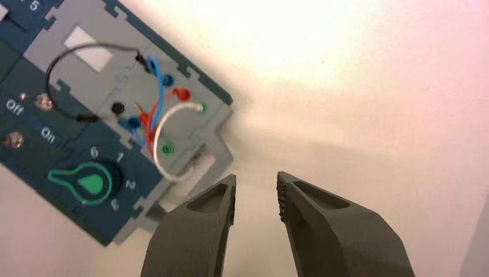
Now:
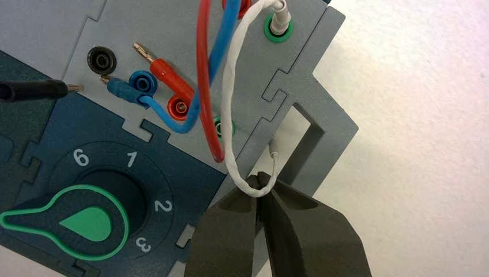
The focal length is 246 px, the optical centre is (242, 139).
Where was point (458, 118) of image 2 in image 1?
[268, 85]
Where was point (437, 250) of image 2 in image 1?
[292, 170]
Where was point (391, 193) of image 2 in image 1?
[248, 140]
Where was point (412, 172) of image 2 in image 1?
[255, 123]
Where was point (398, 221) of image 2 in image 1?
[260, 158]
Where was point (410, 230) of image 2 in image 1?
[270, 161]
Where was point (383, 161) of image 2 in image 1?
[235, 121]
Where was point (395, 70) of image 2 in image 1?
[221, 68]
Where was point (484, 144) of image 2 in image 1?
[289, 95]
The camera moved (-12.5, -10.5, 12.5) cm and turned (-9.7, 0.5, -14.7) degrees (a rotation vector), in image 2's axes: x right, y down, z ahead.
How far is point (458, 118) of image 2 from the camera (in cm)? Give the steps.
Same point in image 1: (268, 85)
Lens distortion: small
Corrected for the turn = (268, 85) rotated by (9.7, -0.5, 14.7) degrees = (286, 49)
Parallax in x = 286 − 458 = -172 px
Pixels from centre = 286 − 242 = 44 px
Depth = (focal length × move right − pixels from centre × move ahead) ÷ parallax = (246 × (-12.5) − 44 × 12.5) ÷ (-172) = (-3075 − 550) ÷ (-172) = -3625 ÷ (-172) = 21.1 cm
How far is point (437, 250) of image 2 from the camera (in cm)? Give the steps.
Same point in image 1: (292, 170)
Lens distortion: small
Corrected for the turn = (292, 170) rotated by (9.7, -0.5, 14.7) degrees = (285, 140)
Parallax in x = 285 − 437 = -152 px
Pixels from centre = 285 − 242 = 43 px
Depth = (focal length × move right − pixels from centre × move ahead) ÷ parallax = (246 × (-12.5) − 43 × 12.5) ÷ (-152) = (-3075 − 537.5) ÷ (-152) = -3612.5 ÷ (-152) = 23.8 cm
